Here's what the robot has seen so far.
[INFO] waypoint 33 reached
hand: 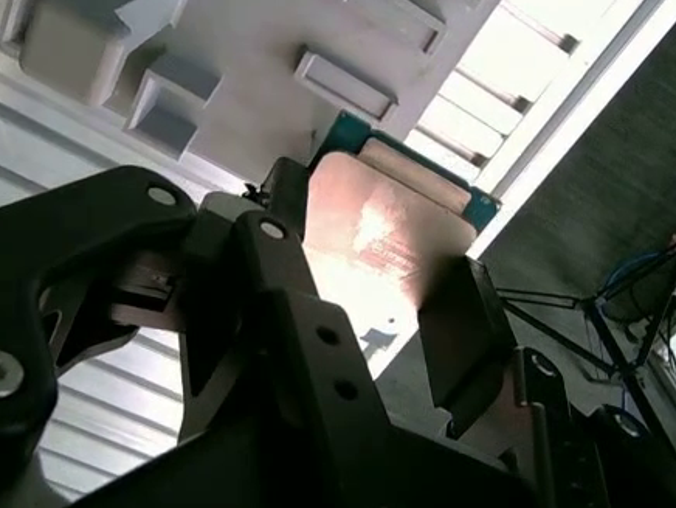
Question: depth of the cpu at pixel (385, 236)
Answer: About 147mm.

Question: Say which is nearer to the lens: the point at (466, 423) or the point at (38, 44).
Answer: The point at (466, 423).

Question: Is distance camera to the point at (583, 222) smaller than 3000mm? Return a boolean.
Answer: True

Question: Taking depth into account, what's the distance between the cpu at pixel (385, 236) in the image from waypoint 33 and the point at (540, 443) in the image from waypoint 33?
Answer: About 68mm.

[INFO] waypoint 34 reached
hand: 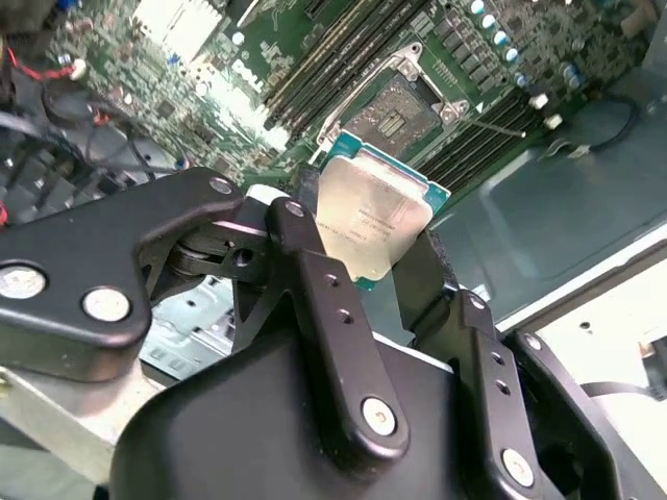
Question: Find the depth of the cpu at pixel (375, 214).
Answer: About 147mm.

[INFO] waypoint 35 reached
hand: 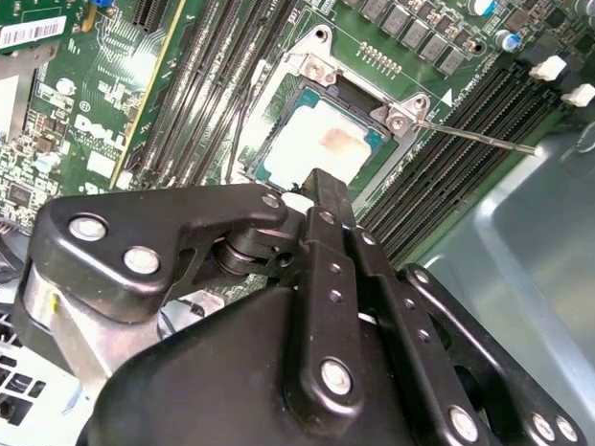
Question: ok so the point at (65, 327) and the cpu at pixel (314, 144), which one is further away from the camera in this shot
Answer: The cpu at pixel (314, 144).

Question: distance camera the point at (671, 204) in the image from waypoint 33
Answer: About 1300mm.

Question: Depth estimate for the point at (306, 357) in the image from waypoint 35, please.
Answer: About 63mm.

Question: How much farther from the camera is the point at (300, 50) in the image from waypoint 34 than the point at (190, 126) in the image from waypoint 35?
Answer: 105mm.

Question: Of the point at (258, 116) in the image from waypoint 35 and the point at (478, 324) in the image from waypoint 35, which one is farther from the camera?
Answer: The point at (258, 116) in the image from waypoint 35.

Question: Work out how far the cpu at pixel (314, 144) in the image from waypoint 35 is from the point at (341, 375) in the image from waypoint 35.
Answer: About 137mm.

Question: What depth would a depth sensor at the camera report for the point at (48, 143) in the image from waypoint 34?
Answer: About 274mm.

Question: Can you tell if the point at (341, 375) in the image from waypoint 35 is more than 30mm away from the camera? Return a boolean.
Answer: True

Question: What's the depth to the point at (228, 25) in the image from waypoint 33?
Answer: About 331mm.

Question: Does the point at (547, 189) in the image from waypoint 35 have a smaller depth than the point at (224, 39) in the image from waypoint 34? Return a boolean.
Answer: True

